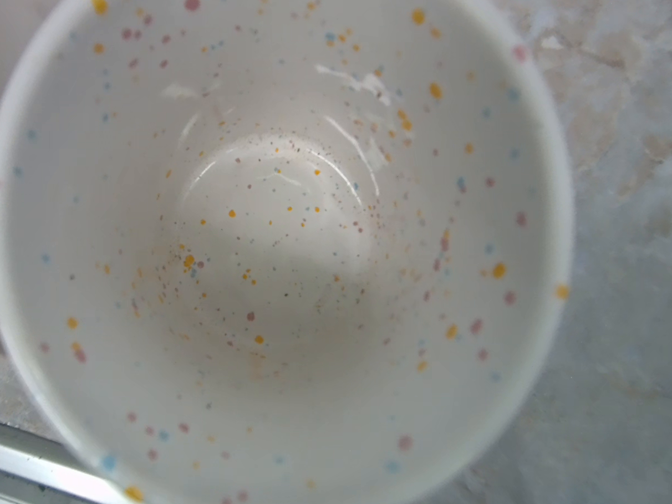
lens-to-spot at <29, 461> distance (centimetres) = 13.5
lens-to-spot at <288, 256> distance (centimetres) = 13.6
lens-to-speckled cream mug at <277, 189> distance (centimetres) = 13.6
lens-to-spot at <321, 185> distance (centimetres) = 13.8
lens-to-spot at <250, 289> distance (centimetres) = 13.4
lens-to-spot at <610, 281> distance (centimetres) = 17.3
the spot at <329, 237> depth estimate (centimetres) = 13.9
